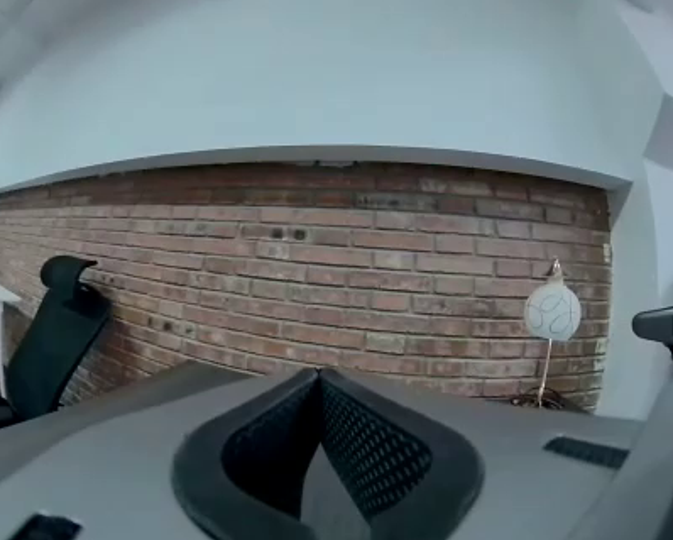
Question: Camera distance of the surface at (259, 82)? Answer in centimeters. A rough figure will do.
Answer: The surface at (259, 82) sits about 65 cm away.

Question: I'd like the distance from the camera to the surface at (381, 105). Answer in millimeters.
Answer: That's 607 mm.

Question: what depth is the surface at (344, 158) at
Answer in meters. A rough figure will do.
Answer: The depth is 0.69 m.

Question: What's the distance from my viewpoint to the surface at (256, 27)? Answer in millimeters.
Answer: Close to 671 mm.

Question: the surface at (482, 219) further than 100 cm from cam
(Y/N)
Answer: N

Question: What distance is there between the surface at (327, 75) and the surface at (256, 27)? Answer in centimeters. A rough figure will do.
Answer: 41 cm or so.

